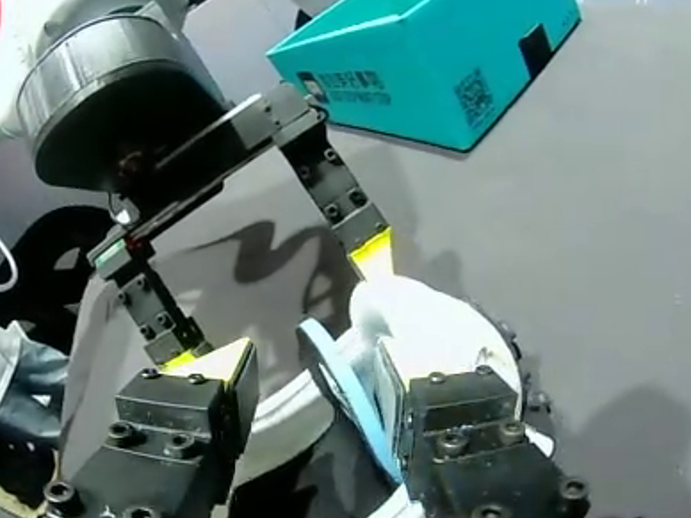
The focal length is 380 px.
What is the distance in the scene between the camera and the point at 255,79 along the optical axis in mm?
2283

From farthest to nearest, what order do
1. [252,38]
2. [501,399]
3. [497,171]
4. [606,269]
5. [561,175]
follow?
[252,38] > [497,171] > [561,175] > [606,269] > [501,399]

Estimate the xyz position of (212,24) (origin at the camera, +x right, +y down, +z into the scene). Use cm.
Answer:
(-84.5, -149.7, 198.1)

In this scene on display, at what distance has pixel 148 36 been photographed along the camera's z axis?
94 millimetres

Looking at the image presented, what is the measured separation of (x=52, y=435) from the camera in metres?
0.844

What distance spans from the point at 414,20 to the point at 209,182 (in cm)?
20.9

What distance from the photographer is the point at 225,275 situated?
43.1 centimetres

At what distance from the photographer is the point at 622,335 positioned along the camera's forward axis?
160 millimetres

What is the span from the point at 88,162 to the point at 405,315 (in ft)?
0.385

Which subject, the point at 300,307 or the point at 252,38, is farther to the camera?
the point at 252,38

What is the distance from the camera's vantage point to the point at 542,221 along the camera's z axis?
0.238 m

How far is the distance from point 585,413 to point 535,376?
0.123 ft

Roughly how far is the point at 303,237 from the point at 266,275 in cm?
5.5

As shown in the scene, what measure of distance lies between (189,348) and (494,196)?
240mm

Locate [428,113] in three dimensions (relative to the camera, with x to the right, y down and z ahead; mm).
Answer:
(80, -135, 330)

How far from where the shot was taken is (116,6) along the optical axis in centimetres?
12.6

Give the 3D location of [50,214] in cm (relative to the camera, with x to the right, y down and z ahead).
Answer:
(-193.9, -22.5, 193.6)

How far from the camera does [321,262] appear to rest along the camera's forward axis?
13.76 inches

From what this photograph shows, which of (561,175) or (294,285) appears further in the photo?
(294,285)

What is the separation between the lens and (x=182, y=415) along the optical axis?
72 millimetres

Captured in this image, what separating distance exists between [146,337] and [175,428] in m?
0.112

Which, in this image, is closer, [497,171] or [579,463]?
[579,463]

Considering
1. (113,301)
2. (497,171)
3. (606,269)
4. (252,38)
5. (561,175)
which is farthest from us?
(252,38)
